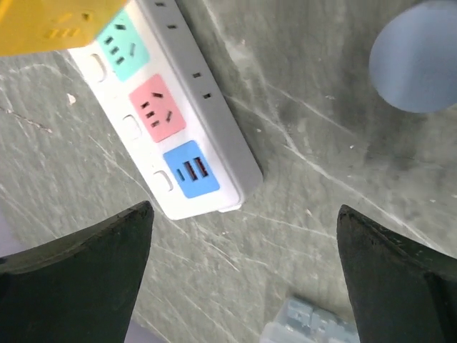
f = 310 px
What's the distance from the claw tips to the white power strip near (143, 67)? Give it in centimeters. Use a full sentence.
The distance from the fingertips to the white power strip near (143, 67) is 10.1 cm.
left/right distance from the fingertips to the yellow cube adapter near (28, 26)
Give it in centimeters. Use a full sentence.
Compared with the fingertips, the yellow cube adapter near (28, 26) sits off to the side by 9.6 cm to the left.
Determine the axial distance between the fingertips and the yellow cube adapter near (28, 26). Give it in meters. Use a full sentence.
Ignoring sideways offset, the yellow cube adapter near (28, 26) is ahead of the fingertips along the tool axis by 0.054 m.
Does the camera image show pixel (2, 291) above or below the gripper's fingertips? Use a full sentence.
In the camera image, pixel (2, 291) is below the gripper's fingertips.
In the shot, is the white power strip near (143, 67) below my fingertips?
No.
